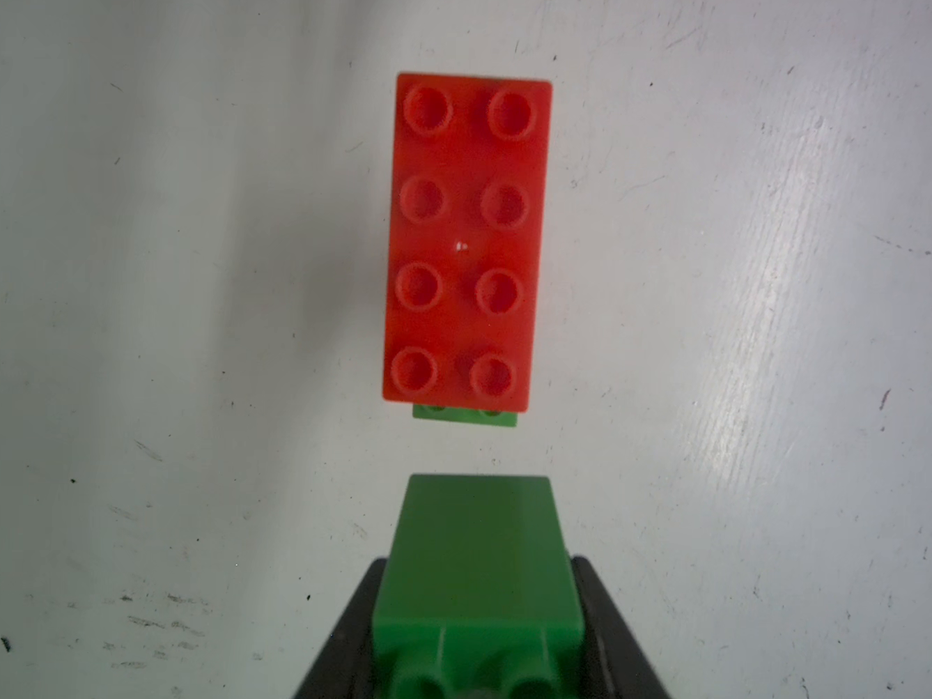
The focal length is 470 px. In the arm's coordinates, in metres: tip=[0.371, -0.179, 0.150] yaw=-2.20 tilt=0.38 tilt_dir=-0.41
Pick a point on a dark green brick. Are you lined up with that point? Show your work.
Dark green brick: at (478, 548)
Spot straight below the gripper: (484, 580)
Gap right in the picture ≈ 0.000 m
Gap up in the picture ≈ 0.011 m
Picture right, in the arm's axes = (cos(yaw), sin(yaw)) = (cos(-2.20), sin(-2.20)) = (-0.589, -0.808)
Picture up, in the arm's axes = (-sin(yaw), cos(yaw)) = (0.808, -0.589)
Move = gap right × picture right + gap up × picture up = 0.000 × (-0.589, -0.808) + 0.011 × (0.808, -0.589) = (0.009, -0.006) m
Goal = tip + move = (0.371, -0.179) + (0.009, -0.006) = (0.380, -0.185) m
Length of the move = √(0.009² + (-0.006)²) = 0.011 m
Lined up (within 0.02 m)? 0.011 < 0.02, so yes
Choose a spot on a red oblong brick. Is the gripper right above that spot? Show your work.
Red oblong brick: at (467, 240)
Spot straight below the gripper: (484, 580)
Gap right in the picture ≈ -0.003 m
Gap up in the picture ≈ 0.064 m
Picture right, in the arm's axes = (cos(yaw), sin(yaw)) = (cos(-2.20), sin(-2.20)) = (-0.589, -0.808)
Picture up, in the arm's axes = (-sin(yaw), cos(yaw)) = (0.808, -0.589)
Move = gap right × picture right + gap up × picture up = -0.003 × (-0.589, -0.808) + 0.064 × (0.808, -0.589) = (0.053, -0.035) m
Goal = tip + move = (0.371, -0.179) + (0.053, -0.035) = (0.424, -0.214) m
Length of the move = √(0.053² + (-0.035)²) = 0.064 m
Lined up (within 0.02 m)? 0.064 ≥ 0.02, so no
